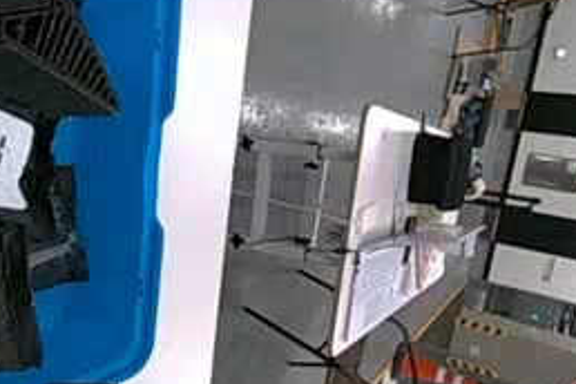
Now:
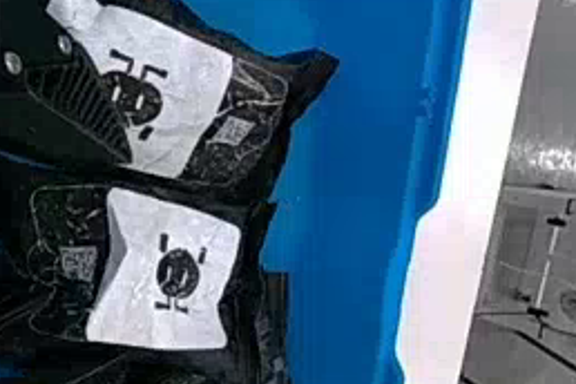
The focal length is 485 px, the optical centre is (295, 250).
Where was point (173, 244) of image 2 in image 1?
out of view
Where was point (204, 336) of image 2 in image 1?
[7, 199]
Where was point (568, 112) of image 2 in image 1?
[327, 79]
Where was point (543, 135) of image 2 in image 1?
[309, 99]
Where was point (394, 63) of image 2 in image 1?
[136, 13]
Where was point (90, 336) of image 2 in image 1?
out of view
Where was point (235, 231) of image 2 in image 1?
[28, 127]
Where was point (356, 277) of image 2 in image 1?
[123, 166]
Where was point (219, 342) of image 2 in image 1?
[20, 205]
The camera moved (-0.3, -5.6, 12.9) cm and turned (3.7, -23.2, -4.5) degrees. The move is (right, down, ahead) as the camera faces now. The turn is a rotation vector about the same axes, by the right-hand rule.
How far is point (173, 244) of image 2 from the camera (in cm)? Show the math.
Match in image 1: out of view, so can't triangulate
Depth ≈ 18.8 cm
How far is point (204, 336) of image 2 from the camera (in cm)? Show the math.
Match in image 1: (7, 199)
Lens distortion: small
Corrected for the turn = (7, 199) rotated by (-3.7, 23.2, 4.5) degrees = (235, 223)
Shift in y = 223 - 336 = -113 px
Pixels from centre = 223 - 250 = -27 px
Depth = (focal length * move down - pixels from centre * move ahead) / shift = (485 * (-5.6) - (-27) * 12.9) / (-113) = (-2716 - (-348.3)) / (-113) = -2367.7 / (-113) = 21.0 cm
